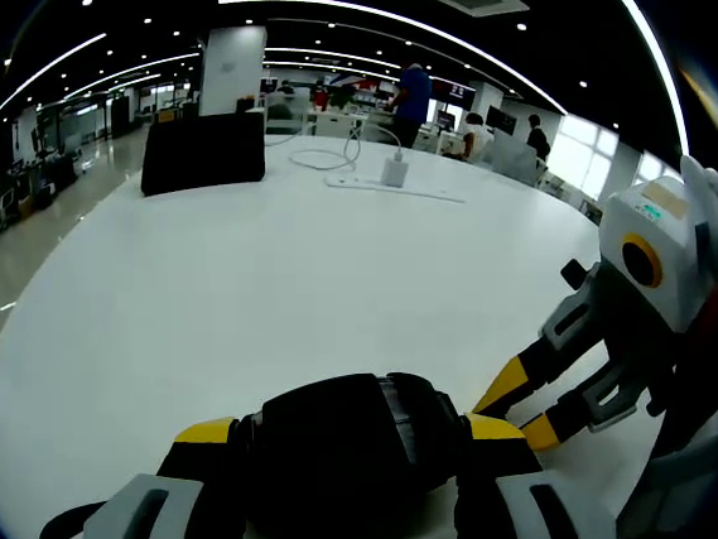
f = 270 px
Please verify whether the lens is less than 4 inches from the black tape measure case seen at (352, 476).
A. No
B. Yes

B. Yes

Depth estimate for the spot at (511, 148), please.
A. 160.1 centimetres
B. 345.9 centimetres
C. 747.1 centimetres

A. 160.1 centimetres

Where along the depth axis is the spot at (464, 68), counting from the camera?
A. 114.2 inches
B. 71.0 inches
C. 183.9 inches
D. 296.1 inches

C. 183.9 inches

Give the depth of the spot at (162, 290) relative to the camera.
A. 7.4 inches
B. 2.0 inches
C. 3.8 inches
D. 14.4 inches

A. 7.4 inches

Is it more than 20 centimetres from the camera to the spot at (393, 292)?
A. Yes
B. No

A. Yes

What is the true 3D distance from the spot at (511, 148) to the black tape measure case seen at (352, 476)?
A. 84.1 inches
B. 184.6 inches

A. 84.1 inches

